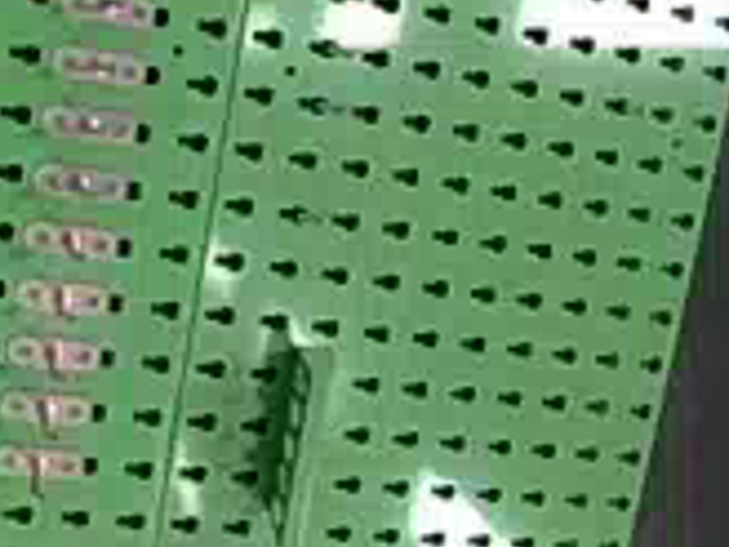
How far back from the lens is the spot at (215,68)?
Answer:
Roughly 81.1 cm.
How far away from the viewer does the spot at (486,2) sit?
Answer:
Roughly 87.3 cm.
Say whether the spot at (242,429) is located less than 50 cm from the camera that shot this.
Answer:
No.
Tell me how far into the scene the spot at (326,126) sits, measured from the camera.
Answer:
Roughly 85.2 cm.
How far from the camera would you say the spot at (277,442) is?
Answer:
Roughly 87.8 cm.
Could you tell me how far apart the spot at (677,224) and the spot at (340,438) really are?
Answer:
Roughly 39.8 cm.
